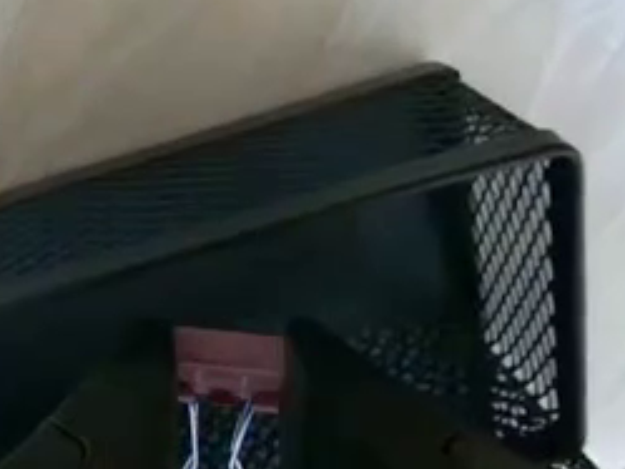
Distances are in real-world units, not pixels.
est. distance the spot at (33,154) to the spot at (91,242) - 3 cm
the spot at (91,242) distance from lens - 10 cm
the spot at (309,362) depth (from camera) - 9 cm
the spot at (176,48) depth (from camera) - 13 cm
